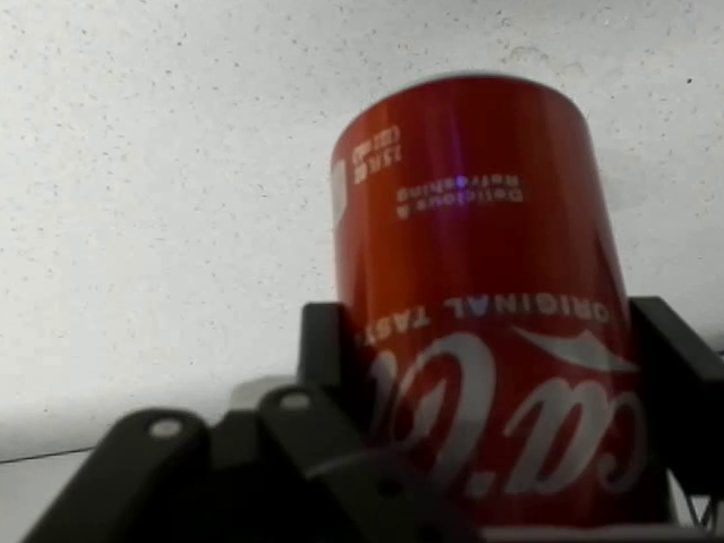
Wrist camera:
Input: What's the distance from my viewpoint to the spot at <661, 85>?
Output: 47.9 cm.
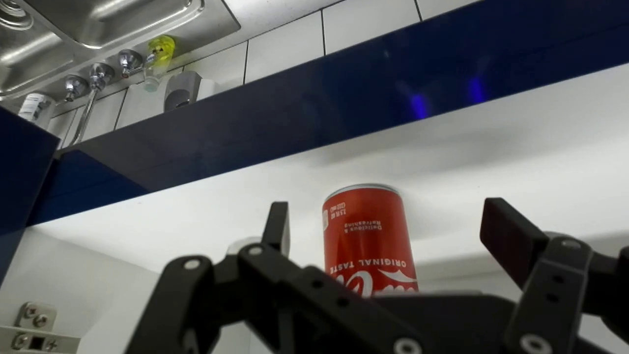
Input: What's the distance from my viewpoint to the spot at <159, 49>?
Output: 88.2 cm.
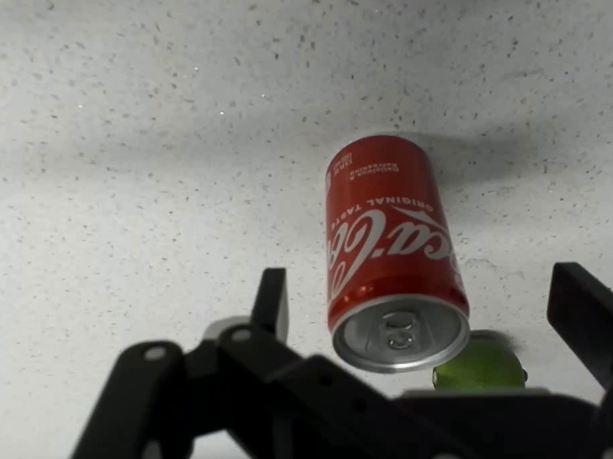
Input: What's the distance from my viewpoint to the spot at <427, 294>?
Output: 18.2 cm.
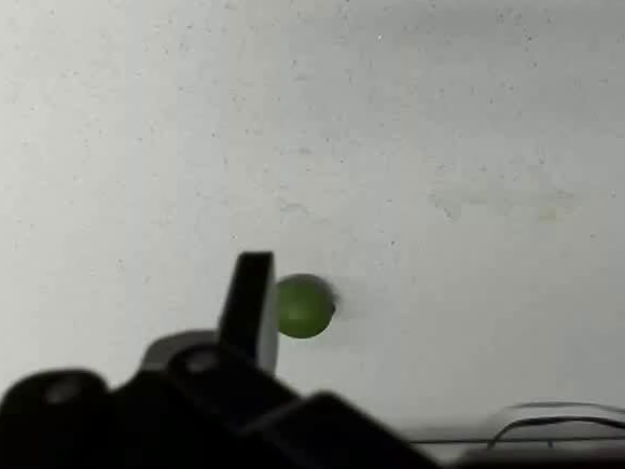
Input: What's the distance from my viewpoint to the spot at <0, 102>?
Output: 67.6 cm.
